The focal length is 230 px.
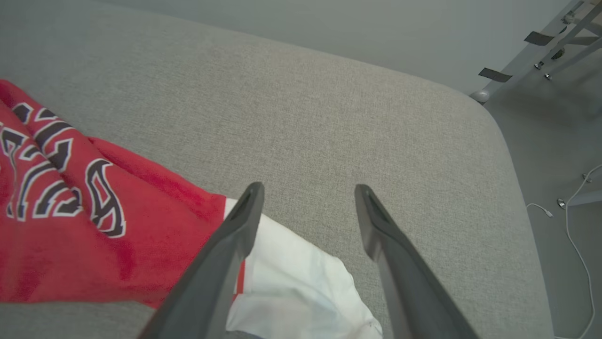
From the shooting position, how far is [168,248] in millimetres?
147

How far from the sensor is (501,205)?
0.246 meters

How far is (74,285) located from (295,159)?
175 mm

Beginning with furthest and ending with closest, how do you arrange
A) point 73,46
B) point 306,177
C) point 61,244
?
point 73,46
point 306,177
point 61,244

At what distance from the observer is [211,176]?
201 mm

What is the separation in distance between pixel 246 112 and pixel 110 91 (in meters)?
0.139

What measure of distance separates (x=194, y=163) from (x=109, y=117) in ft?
0.325

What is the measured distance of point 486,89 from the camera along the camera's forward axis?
1.713 ft

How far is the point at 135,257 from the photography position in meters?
0.139

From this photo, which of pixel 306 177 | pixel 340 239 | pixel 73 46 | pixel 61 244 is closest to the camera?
pixel 61 244

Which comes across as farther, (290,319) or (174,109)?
(174,109)

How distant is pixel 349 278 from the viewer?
170 millimetres

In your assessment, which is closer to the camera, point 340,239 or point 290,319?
point 290,319

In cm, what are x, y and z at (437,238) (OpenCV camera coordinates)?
(12.7, 6.4, 21.1)

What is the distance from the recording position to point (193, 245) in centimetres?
15.1

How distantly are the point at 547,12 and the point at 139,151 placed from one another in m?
0.644

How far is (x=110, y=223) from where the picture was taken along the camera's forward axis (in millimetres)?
145

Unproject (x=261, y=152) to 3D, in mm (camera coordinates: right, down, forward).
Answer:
(-37, -16, 220)

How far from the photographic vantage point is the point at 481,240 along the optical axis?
0.717 feet

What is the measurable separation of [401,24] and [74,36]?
0.521m

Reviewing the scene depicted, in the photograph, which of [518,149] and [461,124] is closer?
[461,124]

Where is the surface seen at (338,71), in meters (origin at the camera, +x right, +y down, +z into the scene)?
(0.051, -0.129, 0.304)

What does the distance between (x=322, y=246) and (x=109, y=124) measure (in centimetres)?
22.4
